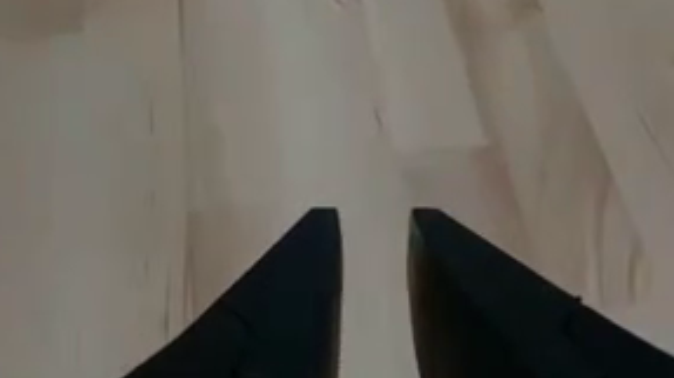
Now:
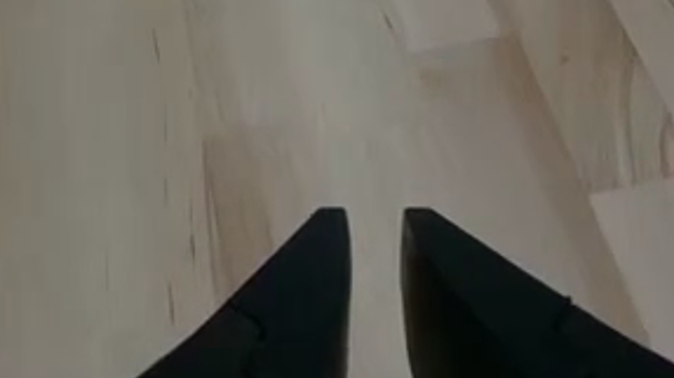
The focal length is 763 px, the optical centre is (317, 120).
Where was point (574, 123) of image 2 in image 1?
[548, 239]
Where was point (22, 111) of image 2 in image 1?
[11, 168]
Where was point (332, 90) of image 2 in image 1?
[318, 181]
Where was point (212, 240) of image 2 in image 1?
[186, 320]
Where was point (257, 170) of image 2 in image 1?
[237, 253]
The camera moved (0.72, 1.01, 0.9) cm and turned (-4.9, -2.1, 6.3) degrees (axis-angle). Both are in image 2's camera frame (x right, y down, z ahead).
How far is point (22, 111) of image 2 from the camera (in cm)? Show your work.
Same point in image 1: (11, 168)
Lens distortion: small
Without the rotation = (11, 168) rotated by (4.9, 2.1, -6.3) degrees = (47, 134)
Disparity in x = 47 - 22 = 25 px
Pixels from centre = 47 - 317 = -270 px
Depth = (focal length × move right - pixels from centre × move ahead) / disparity = (763 × 0.72 - (-270) × 0.9) / 25 = (549.36 - (-243)) / 25 = 792.36 / 25 = 31.7 cm
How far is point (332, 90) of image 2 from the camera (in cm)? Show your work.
Same point in image 1: (318, 181)
Lens distortion: small
Without the rotation = (318, 181) rotated by (4.9, 2.1, -6.3) degrees = (349, 114)
Disparity in y = 114 - 90 = 24 px
Pixels from centre = 114 - 120 = -6 px
Depth = (focal length × move down - pixels from centre × move ahead) / disparity = (763 × 1.01 - (-6) × 0.9) / 24 = (770.63 - (-5.4)) / 24 = 776.03 / 24 = 32.3 cm
